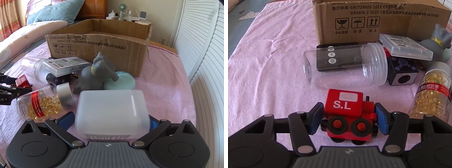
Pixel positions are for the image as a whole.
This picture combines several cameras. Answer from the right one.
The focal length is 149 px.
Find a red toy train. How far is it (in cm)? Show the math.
Location: (348, 114)
Opposite edges: (324, 114), (376, 120)
Size in the image = √((376 - 324)² + (120 - 114)²) = 52 px
True size ≈ 4.7 cm
Depth = focal length × true size / size in the image = 149 × 4.7 / 52 = 13.5 cm
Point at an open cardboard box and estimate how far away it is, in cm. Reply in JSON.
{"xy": [371, 16], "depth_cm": 21.0}
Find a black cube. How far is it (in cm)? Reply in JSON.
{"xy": [402, 72], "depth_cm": 17.5}
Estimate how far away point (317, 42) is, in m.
0.249
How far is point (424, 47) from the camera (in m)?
0.174
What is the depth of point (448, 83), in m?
0.143
